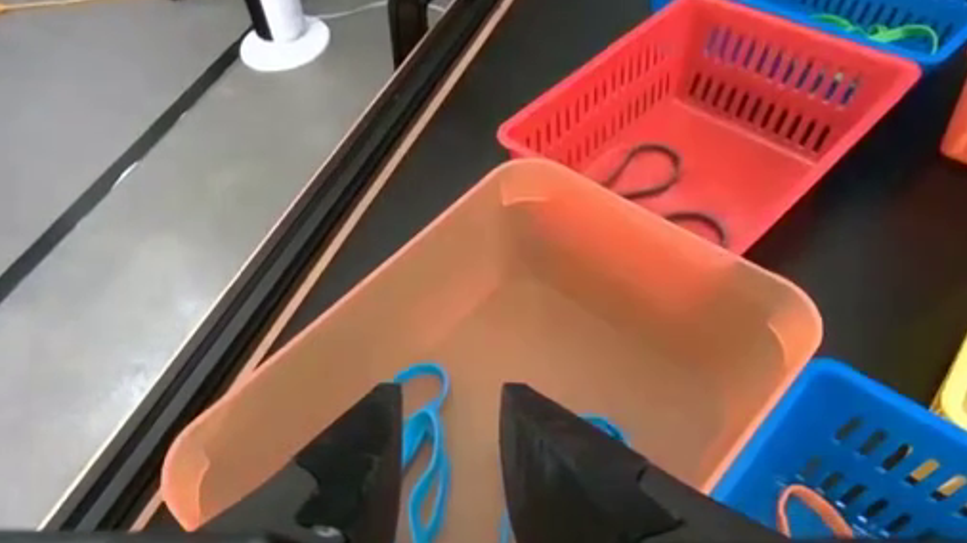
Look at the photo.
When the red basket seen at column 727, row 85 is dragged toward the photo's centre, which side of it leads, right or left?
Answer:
Left.
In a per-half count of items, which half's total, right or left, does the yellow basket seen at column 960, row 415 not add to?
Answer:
Left.
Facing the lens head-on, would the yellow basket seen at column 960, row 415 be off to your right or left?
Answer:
Left.
